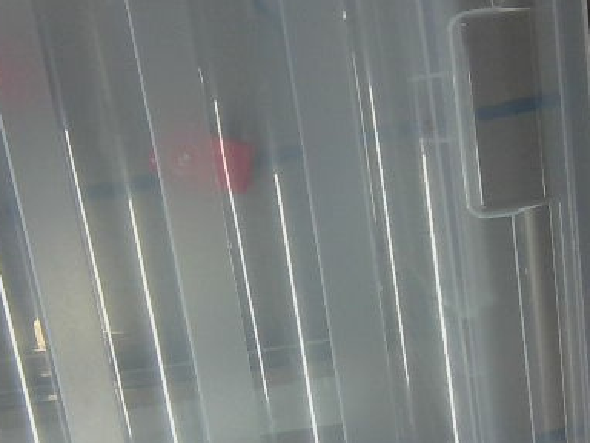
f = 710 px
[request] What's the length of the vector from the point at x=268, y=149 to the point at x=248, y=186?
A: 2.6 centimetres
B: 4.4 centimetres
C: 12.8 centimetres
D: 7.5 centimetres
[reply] A: 2.6 centimetres
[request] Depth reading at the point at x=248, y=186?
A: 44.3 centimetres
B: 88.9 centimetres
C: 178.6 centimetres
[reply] A: 44.3 centimetres
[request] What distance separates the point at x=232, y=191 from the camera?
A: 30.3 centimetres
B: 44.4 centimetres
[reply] B: 44.4 centimetres
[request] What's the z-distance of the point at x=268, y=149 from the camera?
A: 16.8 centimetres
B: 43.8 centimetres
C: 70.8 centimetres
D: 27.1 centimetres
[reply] B: 43.8 centimetres
